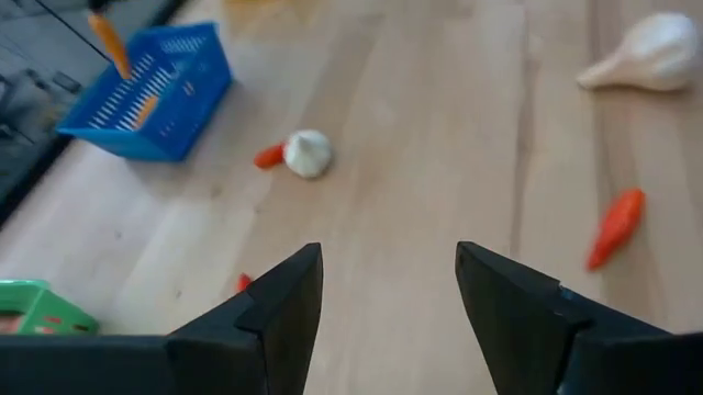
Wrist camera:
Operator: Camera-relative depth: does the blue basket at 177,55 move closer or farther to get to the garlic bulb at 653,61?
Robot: Closer
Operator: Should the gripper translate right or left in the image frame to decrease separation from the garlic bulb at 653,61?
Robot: Right
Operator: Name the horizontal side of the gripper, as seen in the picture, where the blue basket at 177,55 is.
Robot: Left
